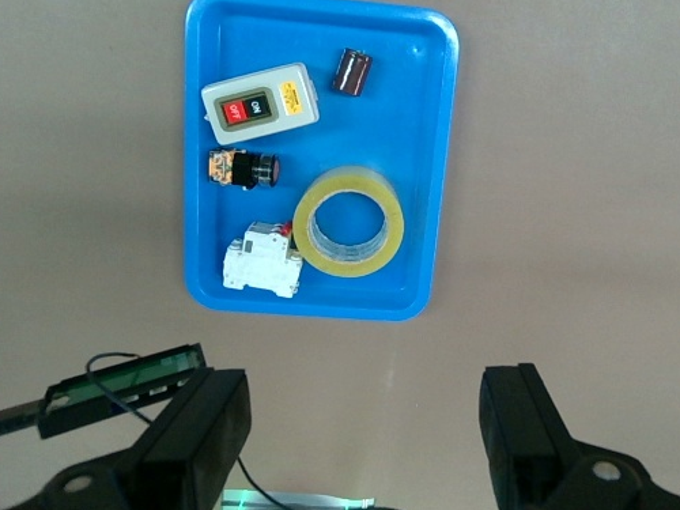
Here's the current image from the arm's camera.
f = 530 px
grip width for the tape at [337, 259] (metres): 0.111
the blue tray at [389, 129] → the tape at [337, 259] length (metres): 0.147
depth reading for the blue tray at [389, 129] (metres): 0.565
